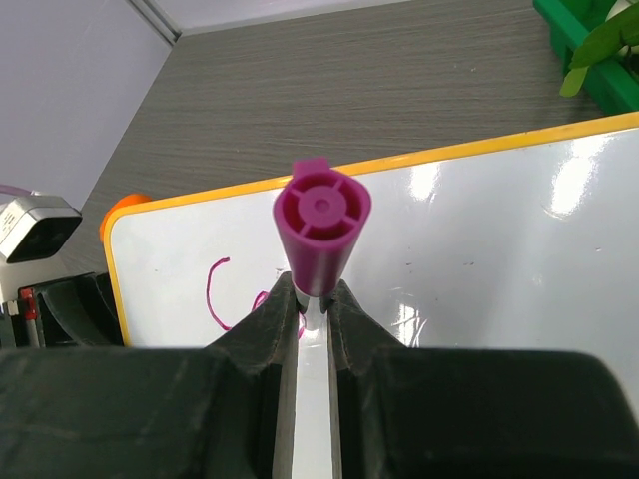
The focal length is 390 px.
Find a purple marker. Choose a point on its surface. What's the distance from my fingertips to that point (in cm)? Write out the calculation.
Where the fingertips would meet: pixel (313, 286), depth ≈ 14.9 cm
Purple marker: pixel (322, 207), depth ≈ 6.1 cm
Forward = object depth - fingertip depth = 6.1 - 14.9 = -8.8 cm
Right of the fingertips ≈ 0.3 cm
Down from the fingertips ≈ -2.3 cm
Total distance = √(forward² + right² + down²) = √((-8.8)² + 0.3² + (-2.3)²) = 9.1 cm
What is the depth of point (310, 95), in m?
0.48
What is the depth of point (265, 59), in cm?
55.0
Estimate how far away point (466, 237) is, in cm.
16.6
